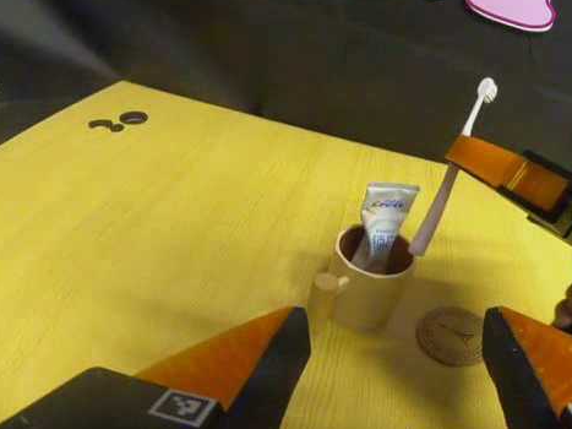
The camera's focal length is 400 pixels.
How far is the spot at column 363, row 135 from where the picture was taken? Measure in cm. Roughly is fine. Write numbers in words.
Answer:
sixty-eight centimetres
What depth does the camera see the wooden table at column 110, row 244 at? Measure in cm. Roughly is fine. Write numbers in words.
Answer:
forty-three centimetres
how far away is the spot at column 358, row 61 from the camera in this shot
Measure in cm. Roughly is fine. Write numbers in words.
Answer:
fifty-eight centimetres
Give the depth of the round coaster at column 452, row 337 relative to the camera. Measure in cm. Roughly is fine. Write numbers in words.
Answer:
thirty-eight centimetres
